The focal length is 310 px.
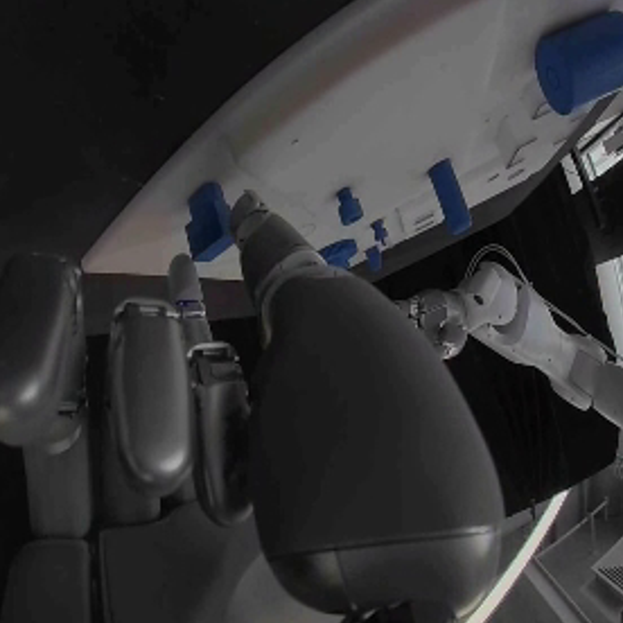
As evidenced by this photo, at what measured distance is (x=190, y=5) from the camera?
0.06 meters

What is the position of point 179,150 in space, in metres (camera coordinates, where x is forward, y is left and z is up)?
(0.111, 0.053, 0.055)

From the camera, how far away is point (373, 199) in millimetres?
195

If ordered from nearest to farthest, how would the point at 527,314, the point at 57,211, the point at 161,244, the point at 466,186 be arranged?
the point at 57,211 → the point at 161,244 → the point at 466,186 → the point at 527,314

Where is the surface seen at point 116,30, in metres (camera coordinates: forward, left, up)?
(0.057, 0.050, 0.063)

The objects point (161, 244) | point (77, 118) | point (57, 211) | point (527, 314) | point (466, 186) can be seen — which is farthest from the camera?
point (527, 314)

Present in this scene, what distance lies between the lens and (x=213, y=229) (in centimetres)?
12.6

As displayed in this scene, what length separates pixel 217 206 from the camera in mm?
127

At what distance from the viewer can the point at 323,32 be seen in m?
0.09

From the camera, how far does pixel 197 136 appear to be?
0.351 feet

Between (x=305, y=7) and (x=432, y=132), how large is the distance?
3.38 inches

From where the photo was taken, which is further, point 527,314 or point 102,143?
point 527,314

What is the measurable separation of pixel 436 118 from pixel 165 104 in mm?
118

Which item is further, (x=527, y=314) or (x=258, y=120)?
(x=527, y=314)

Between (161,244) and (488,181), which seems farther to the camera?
(488,181)

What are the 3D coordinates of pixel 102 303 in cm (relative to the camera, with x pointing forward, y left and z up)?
(21.0, 17.1, 0.6)

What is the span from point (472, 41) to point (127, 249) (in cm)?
18.1

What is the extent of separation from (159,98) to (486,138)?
23.2 cm

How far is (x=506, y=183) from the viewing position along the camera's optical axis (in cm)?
33.2

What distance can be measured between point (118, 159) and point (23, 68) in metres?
0.05

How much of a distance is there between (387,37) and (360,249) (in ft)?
1.00

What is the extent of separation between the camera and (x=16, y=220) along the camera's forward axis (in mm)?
89

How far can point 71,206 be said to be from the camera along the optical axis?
104 millimetres
